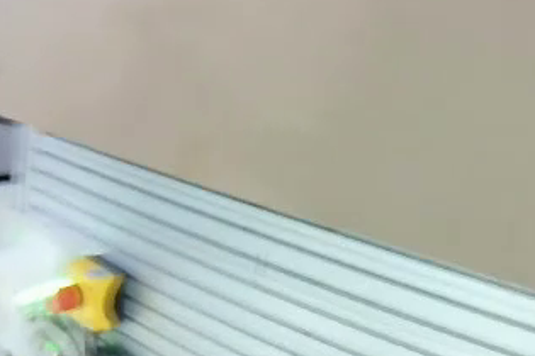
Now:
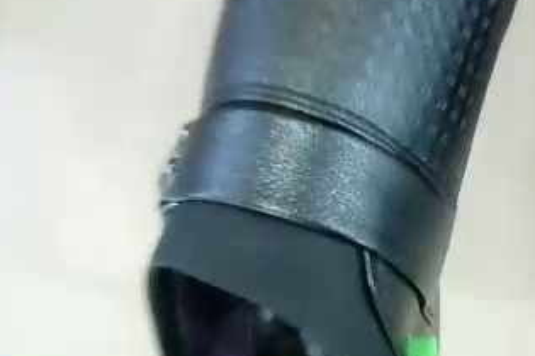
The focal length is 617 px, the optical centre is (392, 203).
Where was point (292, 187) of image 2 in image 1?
out of view
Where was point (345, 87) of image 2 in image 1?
out of view
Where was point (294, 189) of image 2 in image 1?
out of view
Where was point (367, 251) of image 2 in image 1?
out of view
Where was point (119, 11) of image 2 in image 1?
out of view
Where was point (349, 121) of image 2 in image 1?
out of view
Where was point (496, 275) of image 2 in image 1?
out of view
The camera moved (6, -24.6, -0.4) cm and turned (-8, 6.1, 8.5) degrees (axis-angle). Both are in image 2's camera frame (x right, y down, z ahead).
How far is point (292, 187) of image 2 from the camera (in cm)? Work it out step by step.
Same point in image 1: out of view, so can't triangulate
Depth ≈ 11.4 cm
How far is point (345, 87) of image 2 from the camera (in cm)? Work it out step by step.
Same point in image 1: out of view, so can't triangulate
Depth ≈ 11.9 cm
